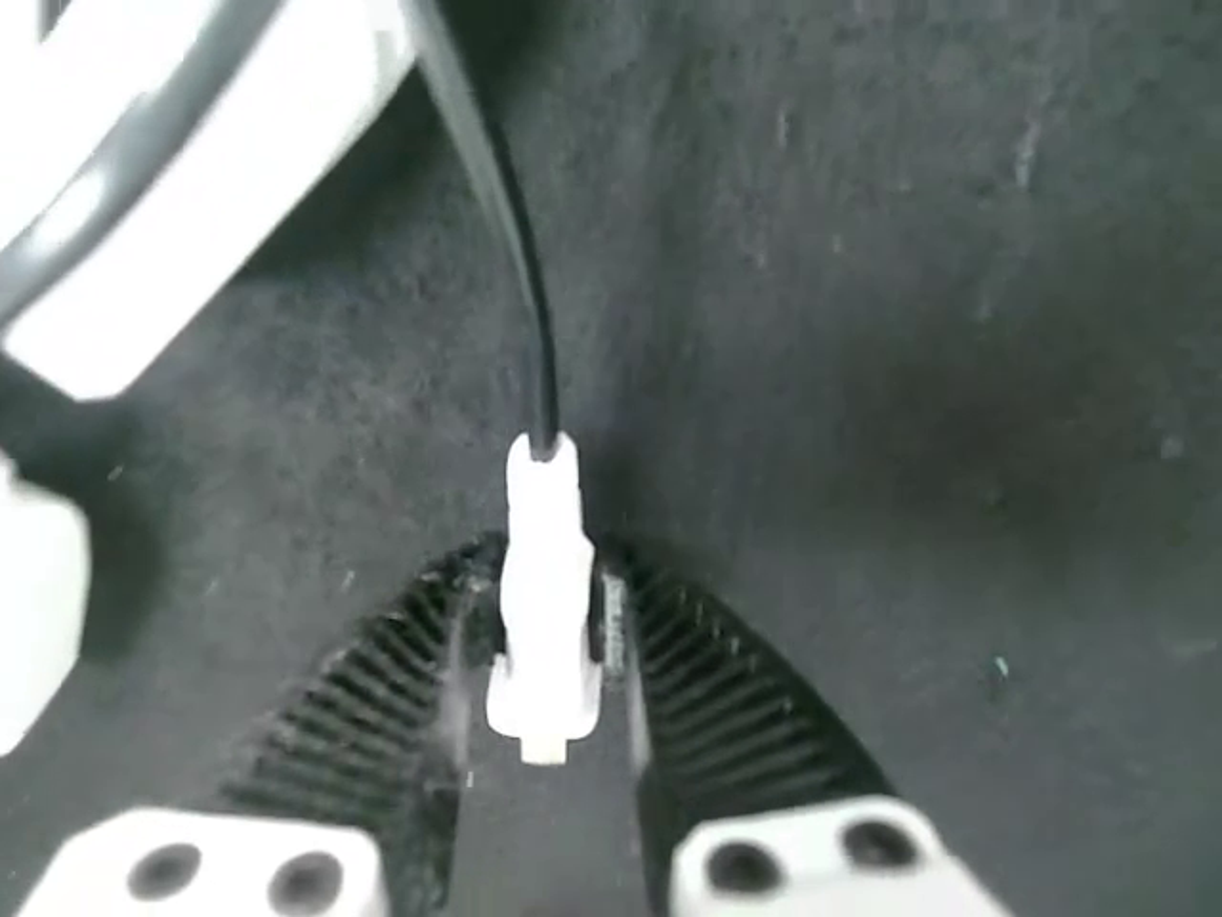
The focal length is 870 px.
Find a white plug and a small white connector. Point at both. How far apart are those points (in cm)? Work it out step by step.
White plug: at (44, 530), depth ~ 12.4 cm
Small white connector: at (545, 686), depth ~ 11.8 cm
Offset in the image plane ~ 7.5 cm
Depth offset = 12.4 - 11.8 = 0.6 cm
Distance = sqrt(offset in the image plane**2 + depth offset**2) = sqrt(7.5**2 + 0.6**2) = 7.5 cm
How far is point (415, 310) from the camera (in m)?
0.11
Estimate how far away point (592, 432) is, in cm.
11.8
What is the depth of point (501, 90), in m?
0.10
